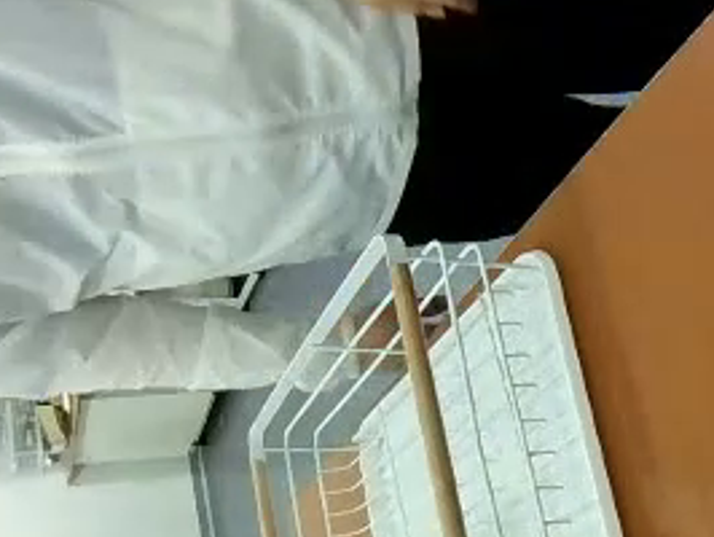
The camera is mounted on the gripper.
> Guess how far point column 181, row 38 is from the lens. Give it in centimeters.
Somewhere near 78.1 cm.
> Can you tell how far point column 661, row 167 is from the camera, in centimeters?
It's 63.7 cm away.
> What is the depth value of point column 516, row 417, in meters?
The camera is 0.781 m from point column 516, row 417.
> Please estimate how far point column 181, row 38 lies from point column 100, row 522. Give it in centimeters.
Best guess: 361.4 cm.
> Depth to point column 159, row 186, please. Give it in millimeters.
It's 810 mm away.
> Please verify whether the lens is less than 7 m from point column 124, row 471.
Yes.
